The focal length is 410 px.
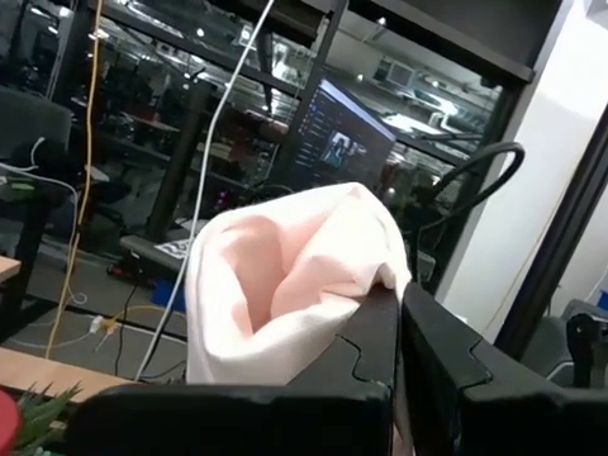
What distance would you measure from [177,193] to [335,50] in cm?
240.6

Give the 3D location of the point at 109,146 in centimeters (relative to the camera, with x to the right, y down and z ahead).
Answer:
(-132.6, -56.1, 295.9)

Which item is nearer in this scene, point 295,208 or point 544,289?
point 295,208

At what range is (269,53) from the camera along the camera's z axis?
2889 mm

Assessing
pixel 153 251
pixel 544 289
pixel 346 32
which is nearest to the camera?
pixel 544 289

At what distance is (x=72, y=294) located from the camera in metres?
2.321

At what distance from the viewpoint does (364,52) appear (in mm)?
3001

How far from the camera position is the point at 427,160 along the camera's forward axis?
301.9cm

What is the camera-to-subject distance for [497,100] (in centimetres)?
294.7

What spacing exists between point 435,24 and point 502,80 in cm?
64.4

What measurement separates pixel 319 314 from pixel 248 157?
2818mm

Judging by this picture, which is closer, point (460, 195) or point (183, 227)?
point (183, 227)

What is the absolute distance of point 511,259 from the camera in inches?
103.81

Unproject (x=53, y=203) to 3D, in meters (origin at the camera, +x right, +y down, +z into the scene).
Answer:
(-1.047, -0.104, 1.831)

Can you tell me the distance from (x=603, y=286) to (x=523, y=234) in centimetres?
56.2

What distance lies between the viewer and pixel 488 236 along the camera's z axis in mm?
2641

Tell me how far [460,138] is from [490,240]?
0.863 m

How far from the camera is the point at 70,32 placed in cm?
274.0

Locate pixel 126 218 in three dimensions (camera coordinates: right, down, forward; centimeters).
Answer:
(-124.7, -6.6, 303.1)

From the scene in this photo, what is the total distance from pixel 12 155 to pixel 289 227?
2221mm

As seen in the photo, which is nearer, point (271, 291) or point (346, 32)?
point (271, 291)

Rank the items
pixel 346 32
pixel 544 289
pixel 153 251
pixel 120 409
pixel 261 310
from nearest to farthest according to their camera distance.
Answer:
1. pixel 120 409
2. pixel 261 310
3. pixel 544 289
4. pixel 153 251
5. pixel 346 32

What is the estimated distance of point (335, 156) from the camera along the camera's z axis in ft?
3.155
